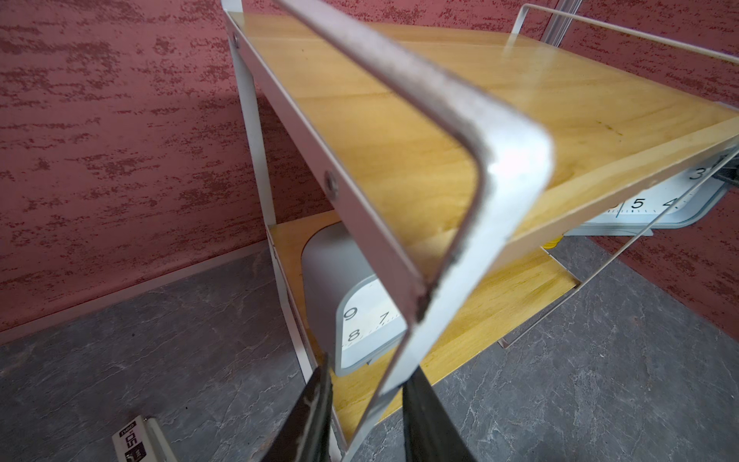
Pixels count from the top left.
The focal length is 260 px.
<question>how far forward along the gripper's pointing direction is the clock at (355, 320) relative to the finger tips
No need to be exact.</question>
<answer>0.05m from the fingertips.</answer>
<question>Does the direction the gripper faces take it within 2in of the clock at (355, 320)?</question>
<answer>yes</answer>
